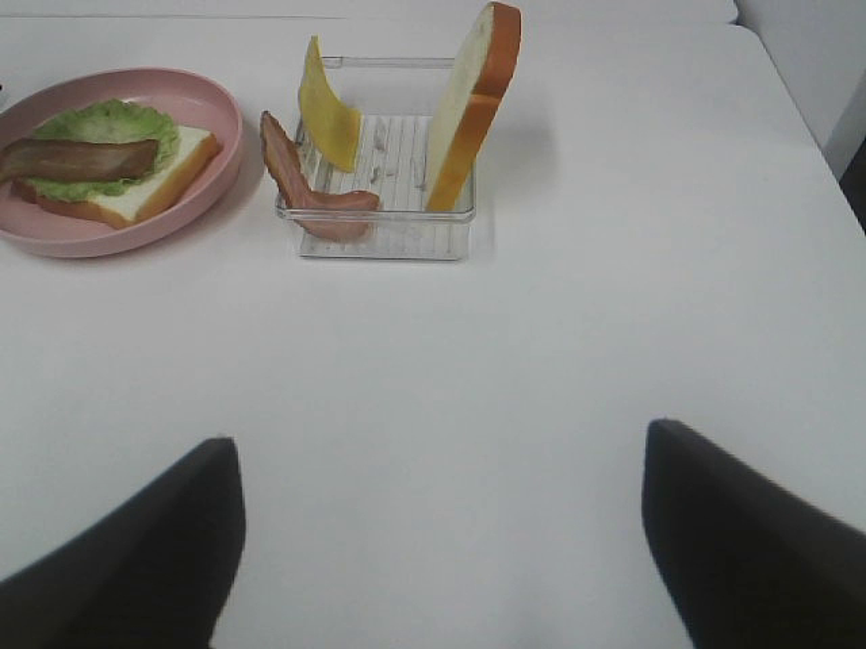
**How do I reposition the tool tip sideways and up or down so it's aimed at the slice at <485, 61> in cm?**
3.9 cm to the right, 6.0 cm up.

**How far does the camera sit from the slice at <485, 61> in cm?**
About 42.0 cm.

